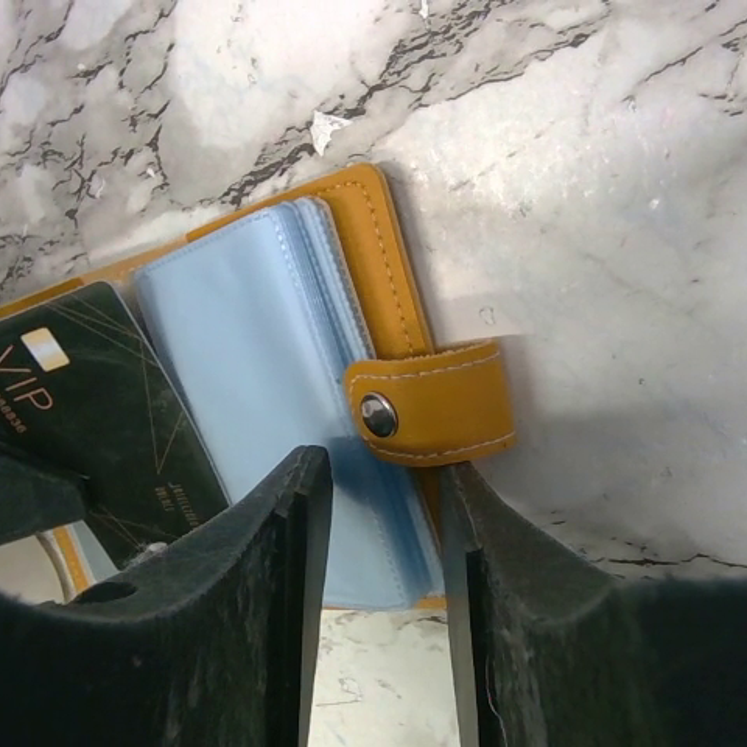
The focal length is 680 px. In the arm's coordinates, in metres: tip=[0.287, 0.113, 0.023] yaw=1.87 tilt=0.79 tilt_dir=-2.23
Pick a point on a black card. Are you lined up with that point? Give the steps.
Black card: at (64, 374)
Where the gripper would land, going straight down: (381, 463)
Gap right in the picture ≈ -0.089 m
Gap up in the picture ≈ 0.013 m
Picture right, in the arm's axes = (cos(yaw), sin(yaw)) = (cos(1.87), sin(1.87)) = (-0.295, 0.956)
Picture up, in the arm's axes = (-sin(yaw), cos(yaw)) = (-0.956, -0.295)
Move = gap right × picture right + gap up × picture up = -0.089 × (-0.295, 0.956) + 0.013 × (-0.956, -0.295) = (0.014, -0.089) m
New position = tip + move = (0.287, 0.113) + (0.014, -0.089) = (0.301, 0.024) m
Length of the move = √(0.014² + (-0.089)²) = 0.090 m
Lined up (within 0.02 m)? 0.090 ≥ 0.02, so no
